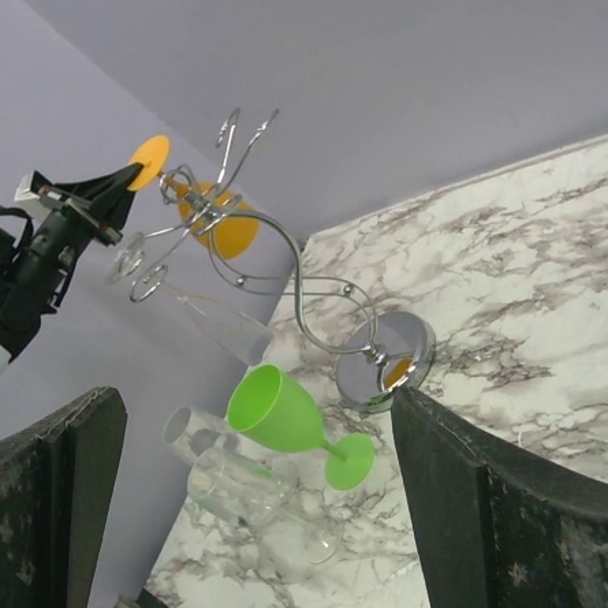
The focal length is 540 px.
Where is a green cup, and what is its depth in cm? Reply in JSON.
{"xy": [269, 410], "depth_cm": 54.3}
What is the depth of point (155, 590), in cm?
79.7
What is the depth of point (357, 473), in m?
0.64
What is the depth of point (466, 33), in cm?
61.9
